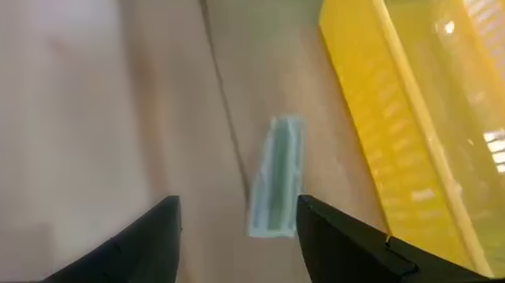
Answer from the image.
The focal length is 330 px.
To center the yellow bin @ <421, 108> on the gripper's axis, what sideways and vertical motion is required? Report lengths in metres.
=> 0.061 m right; 0.031 m up
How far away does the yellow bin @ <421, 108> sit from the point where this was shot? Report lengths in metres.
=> 0.114 m
